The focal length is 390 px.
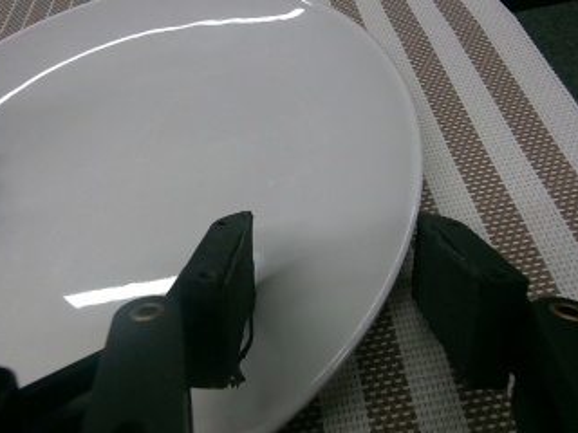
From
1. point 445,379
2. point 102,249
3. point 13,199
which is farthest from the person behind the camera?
point 13,199

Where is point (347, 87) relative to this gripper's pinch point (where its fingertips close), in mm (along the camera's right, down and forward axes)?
(7, -49, 18)

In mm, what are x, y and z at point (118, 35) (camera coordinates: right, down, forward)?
(-79, -84, 183)

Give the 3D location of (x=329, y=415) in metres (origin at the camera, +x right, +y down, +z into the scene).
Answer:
(0.010, 0.050, 0.098)

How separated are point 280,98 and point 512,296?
10.9cm

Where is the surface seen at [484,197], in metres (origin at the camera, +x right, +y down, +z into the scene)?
(0.061, -0.006, 0.121)

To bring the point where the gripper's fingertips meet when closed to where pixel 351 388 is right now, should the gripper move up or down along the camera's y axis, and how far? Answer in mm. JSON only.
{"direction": "down", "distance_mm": 38}

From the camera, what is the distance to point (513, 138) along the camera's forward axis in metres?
0.131

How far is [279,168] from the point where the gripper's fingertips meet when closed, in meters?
0.031

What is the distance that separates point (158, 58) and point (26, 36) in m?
0.061

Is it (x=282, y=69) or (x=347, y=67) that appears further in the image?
(x=282, y=69)

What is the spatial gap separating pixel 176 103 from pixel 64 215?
6.1 centimetres

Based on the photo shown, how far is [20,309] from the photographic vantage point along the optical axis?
0.108 m

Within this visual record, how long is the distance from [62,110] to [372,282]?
154mm

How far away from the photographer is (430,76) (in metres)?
0.152

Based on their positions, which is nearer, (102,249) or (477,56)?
(102,249)

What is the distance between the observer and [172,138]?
5.83 inches

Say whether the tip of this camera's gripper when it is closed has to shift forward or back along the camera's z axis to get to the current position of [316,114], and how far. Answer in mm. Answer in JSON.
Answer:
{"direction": "forward", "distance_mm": 21}

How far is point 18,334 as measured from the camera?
10.4cm

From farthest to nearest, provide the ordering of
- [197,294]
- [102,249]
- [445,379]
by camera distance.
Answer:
1. [102,249]
2. [445,379]
3. [197,294]

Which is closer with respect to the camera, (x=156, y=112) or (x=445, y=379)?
(x=445, y=379)

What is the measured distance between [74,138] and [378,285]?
0.137 metres

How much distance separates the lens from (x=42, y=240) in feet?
0.407

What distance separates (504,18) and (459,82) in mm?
44

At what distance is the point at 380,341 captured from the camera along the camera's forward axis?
0.343ft

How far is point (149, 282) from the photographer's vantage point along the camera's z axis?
106 millimetres

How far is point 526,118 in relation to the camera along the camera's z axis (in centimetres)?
13.4
